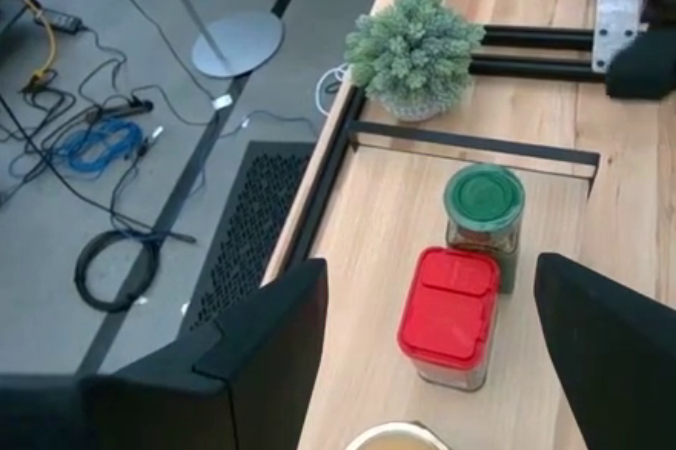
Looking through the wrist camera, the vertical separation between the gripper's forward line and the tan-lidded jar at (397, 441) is 12.4cm down.
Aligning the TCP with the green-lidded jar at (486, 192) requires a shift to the right.
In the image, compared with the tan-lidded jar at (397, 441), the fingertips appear higher.
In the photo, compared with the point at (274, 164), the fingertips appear lower.
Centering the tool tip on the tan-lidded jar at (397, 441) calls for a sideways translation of 0.8cm left.
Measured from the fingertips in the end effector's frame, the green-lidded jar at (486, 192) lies 4.2cm right, 4.0cm down and 16.6cm forward.
